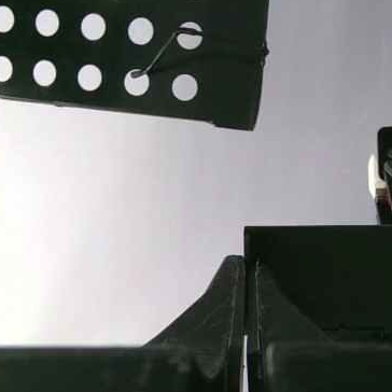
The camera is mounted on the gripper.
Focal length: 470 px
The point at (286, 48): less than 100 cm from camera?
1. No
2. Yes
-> 2.
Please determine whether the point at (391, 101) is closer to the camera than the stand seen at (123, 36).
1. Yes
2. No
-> 2.
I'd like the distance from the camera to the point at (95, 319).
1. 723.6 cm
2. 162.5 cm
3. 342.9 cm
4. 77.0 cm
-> 4.
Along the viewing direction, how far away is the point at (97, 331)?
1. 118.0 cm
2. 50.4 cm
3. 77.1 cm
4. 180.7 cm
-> 3.
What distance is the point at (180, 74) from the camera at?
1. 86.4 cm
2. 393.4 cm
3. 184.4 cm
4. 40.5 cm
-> 4.
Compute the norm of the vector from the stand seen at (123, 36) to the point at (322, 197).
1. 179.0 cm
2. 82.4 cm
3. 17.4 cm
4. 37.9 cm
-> 4.
